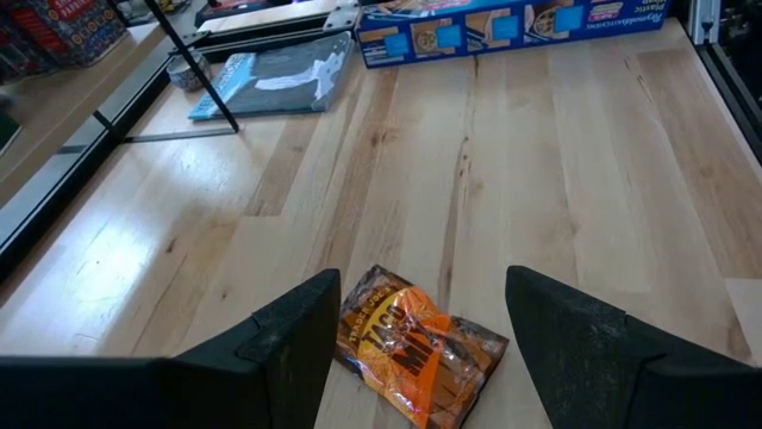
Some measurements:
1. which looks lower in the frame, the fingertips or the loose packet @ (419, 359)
the loose packet @ (419, 359)
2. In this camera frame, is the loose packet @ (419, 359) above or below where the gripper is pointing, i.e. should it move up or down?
down
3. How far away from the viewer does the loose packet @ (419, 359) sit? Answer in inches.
9.9 inches
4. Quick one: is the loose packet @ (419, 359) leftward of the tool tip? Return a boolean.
false
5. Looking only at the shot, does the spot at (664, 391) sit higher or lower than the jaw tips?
lower
